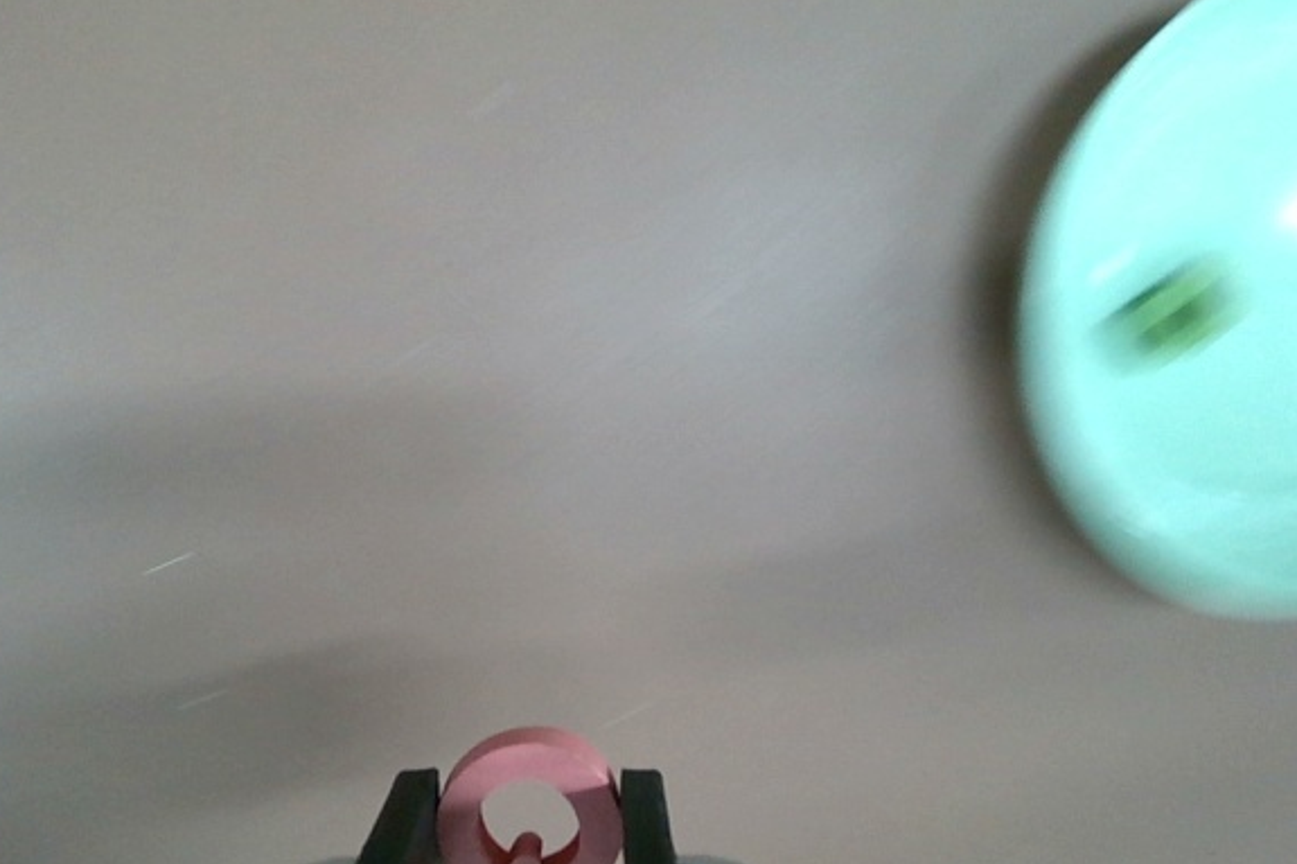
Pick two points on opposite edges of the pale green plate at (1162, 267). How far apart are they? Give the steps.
True span ~ 16.9 cm
Edges: (1160, 34), (1160, 592)
Span in the image = 592 - 34 = 558 px
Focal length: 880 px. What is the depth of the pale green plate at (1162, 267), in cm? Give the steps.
Depth = focal length * true span / span in the image = 880 * 16.9 / 558 = 26.7 cm
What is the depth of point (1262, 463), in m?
0.291
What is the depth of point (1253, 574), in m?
0.286
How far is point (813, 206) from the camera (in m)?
0.265
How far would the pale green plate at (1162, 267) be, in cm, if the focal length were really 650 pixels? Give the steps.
Depth = focal length * true span / span in the image = 650 * 16.9 / 558 = 19.7 cm
